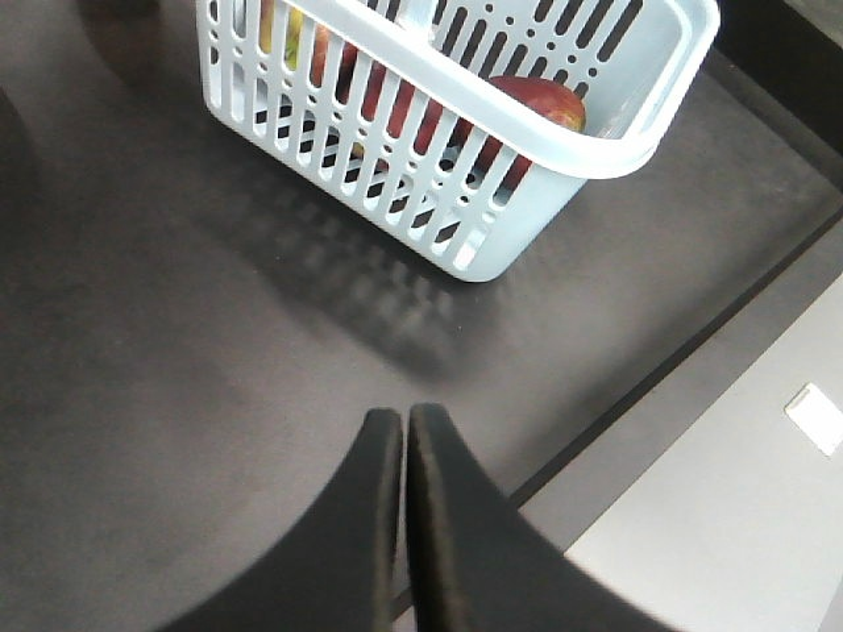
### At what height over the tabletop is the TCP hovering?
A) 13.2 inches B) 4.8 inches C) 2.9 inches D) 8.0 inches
D) 8.0 inches

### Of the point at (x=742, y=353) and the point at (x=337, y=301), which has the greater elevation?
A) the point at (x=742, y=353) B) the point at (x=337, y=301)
A) the point at (x=742, y=353)

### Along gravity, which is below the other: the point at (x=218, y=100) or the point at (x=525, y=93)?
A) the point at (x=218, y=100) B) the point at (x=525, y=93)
A) the point at (x=218, y=100)

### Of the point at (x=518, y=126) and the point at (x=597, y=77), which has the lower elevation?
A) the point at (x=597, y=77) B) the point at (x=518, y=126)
A) the point at (x=597, y=77)

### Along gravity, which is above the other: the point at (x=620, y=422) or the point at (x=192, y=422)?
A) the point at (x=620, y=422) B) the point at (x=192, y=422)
A) the point at (x=620, y=422)

